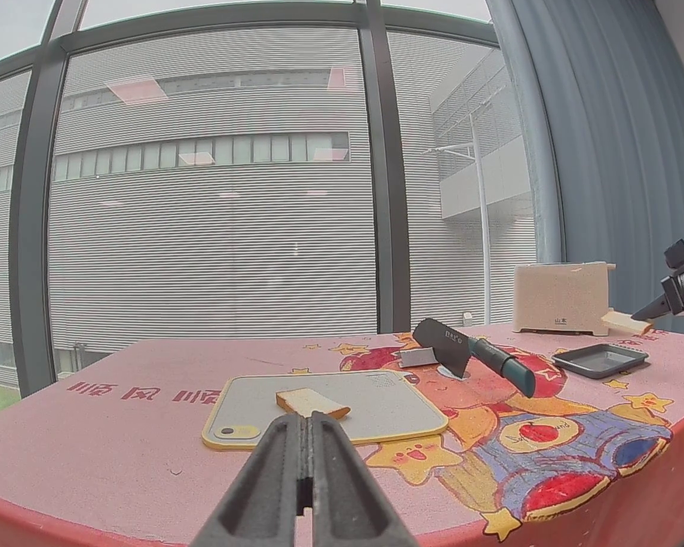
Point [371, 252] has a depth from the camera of 122 centimeters.
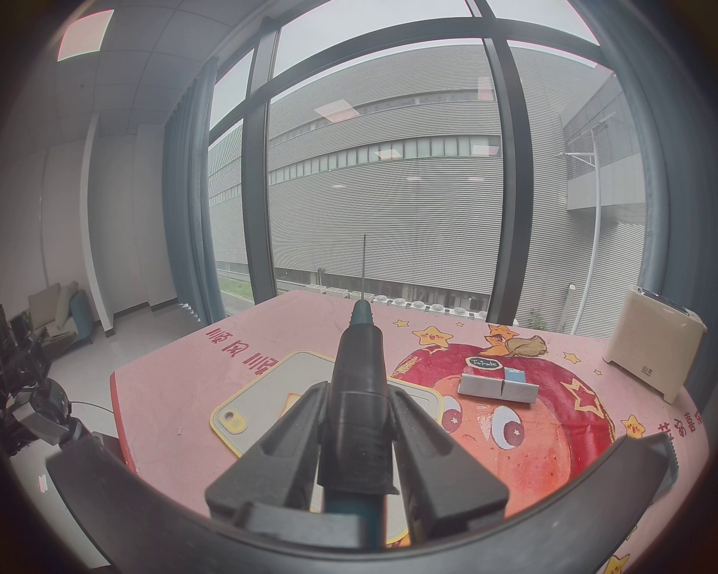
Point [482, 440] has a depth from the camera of 17 centimeters.
